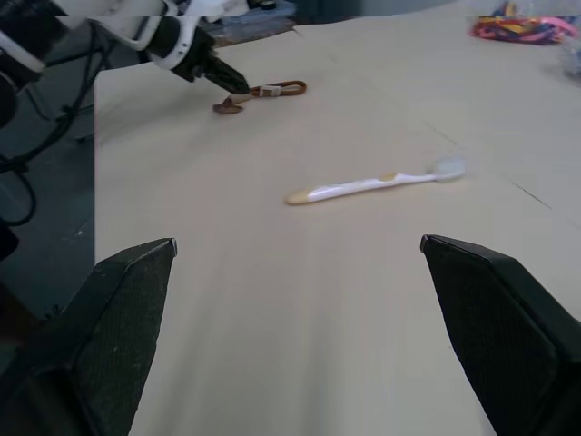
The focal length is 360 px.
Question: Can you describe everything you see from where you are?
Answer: I'm looking over a pale tabletop with a white and tan toothbrush lying on it between my two dark gripper fingers. Farther back there is a small brown looped item near another robot arm at the upper left. At the upper right there are some colourful things near the edge of the view.

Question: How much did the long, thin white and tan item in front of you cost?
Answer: Can't tell from the photo.

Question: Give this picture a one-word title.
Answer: Toothbrush

Question: Pick the farther one: the spot at pixel (x=122, y=266) or the spot at pixel (x=330, y=351).
Answer: spot at pixel (x=330, y=351)

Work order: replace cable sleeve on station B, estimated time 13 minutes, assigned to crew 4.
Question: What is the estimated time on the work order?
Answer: 13 minutes

Question: Of the two, the toothbrush @ (x=368, y=186) and the spot at pixel (x=498, y=351), which is closest to the camera?
Answer: spot at pixel (x=498, y=351)

Question: How far from the spot at pixel (x=122, y=266) is the toothbrush @ (x=368, y=186) (inches)? Roughly is fine.
Answer: 11

